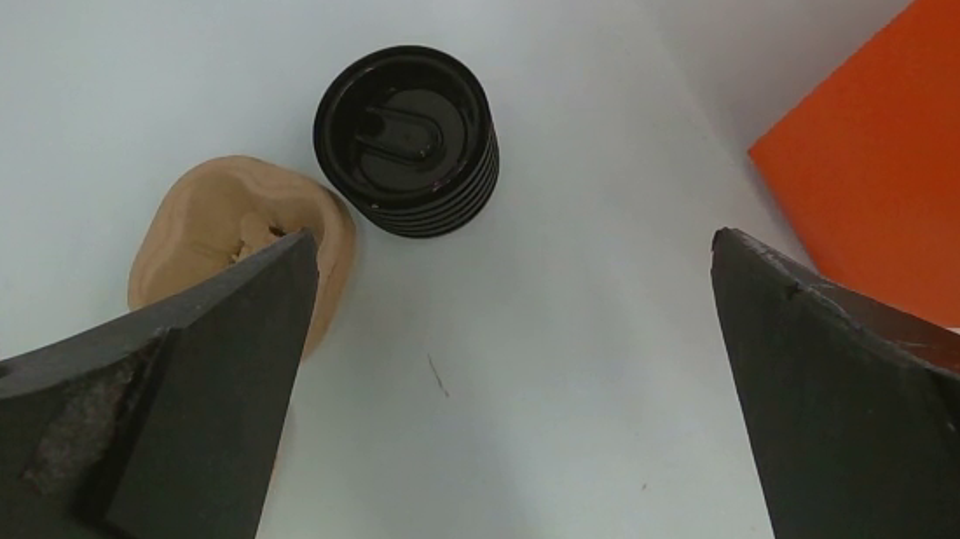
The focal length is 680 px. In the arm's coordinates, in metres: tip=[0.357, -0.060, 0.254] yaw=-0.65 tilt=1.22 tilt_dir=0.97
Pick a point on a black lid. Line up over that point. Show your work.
Black lid: at (405, 145)
Spot straight below the gripper: (575, 345)
Offset right in the picture ≈ -0.082 m
Offset up in the picture ≈ 0.098 m
Picture right, in the arm's axes = (cos(yaw), sin(yaw)) = (cos(-0.65), sin(-0.65)) = (0.796, -0.605)
Picture up, in the arm's axes = (-sin(yaw), cos(yaw)) = (0.605, 0.796)
Move = offset right × picture right + offset up × picture up = -0.082 × (0.796, -0.605) + 0.098 × (0.605, 0.796) = (-0.006, 0.128) m
New position = tip + move = (0.357, -0.060) + (-0.006, 0.128) = (0.351, 0.068) m
Length of the move = √((-0.006)² + 0.128²) = 0.128 m
Lined up already (within 0.02 m)? 0.128 ≥ 0.02, so no
